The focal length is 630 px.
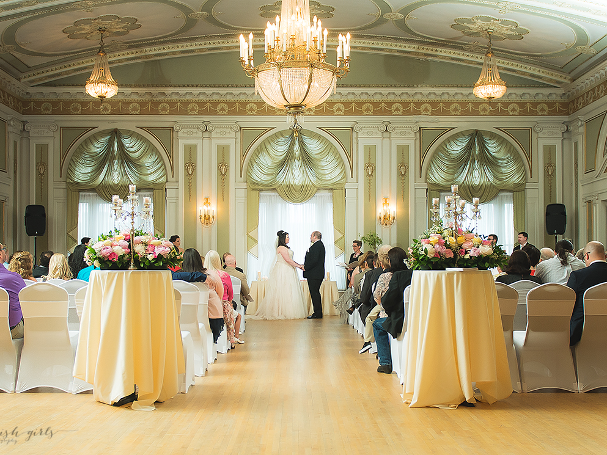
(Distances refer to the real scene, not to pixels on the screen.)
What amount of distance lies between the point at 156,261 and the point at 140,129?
8.29 m

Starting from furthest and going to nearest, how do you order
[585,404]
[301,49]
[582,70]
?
[582,70], [301,49], [585,404]

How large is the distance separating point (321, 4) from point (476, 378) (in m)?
7.52

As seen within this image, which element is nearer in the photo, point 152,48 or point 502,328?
point 502,328

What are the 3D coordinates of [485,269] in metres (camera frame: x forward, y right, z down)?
(4.74, 1.37, 0.32)

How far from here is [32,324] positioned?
493 centimetres

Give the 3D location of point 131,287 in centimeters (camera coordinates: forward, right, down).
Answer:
(456, -126, 44)

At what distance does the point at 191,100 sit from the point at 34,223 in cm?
382

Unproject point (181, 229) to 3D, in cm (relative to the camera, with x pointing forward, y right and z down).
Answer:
(1226, -241, 5)

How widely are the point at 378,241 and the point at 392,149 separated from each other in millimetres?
1877

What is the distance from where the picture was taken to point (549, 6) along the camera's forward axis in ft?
30.3

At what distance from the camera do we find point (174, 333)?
4.75m

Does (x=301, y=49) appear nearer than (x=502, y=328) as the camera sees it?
No

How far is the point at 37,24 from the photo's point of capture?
9.86 metres

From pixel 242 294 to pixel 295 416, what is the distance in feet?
14.0

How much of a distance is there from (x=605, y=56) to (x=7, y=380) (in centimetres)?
1029

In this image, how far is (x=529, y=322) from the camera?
5033 mm

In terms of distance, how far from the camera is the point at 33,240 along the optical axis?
1210 centimetres

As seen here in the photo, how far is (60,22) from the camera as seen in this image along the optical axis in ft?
32.8

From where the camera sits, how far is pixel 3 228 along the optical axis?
11.5 m

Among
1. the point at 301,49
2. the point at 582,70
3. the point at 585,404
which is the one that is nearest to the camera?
the point at 585,404

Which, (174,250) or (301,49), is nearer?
(174,250)

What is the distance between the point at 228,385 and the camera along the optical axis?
17.7 feet
